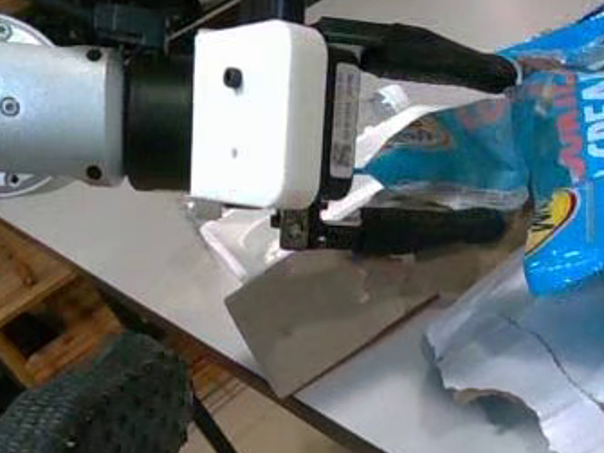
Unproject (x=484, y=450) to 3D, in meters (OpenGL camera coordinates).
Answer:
(0.057, -0.070, -0.220)

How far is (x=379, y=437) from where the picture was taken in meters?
0.247

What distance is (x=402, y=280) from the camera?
296 mm

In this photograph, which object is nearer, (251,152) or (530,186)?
(251,152)

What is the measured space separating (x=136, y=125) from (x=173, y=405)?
165 mm

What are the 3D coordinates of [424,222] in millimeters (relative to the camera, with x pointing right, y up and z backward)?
(47, 1, -279)

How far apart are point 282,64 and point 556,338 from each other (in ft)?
0.406

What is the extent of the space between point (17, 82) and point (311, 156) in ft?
0.330

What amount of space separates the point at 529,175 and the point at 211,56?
0.140 meters

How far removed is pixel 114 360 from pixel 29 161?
0.173 m

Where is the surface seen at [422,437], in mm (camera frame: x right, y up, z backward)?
(40, -71, -237)

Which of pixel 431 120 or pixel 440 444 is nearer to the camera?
pixel 440 444

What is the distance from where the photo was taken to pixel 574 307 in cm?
24.0

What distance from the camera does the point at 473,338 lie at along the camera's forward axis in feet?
0.813

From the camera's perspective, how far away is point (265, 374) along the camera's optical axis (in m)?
0.298

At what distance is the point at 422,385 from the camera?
0.850ft

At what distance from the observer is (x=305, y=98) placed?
20.1 centimetres

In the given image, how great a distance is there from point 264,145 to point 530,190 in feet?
0.446

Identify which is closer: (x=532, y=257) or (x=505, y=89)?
(x=532, y=257)

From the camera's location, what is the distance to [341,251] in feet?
1.000

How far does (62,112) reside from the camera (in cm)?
24.1
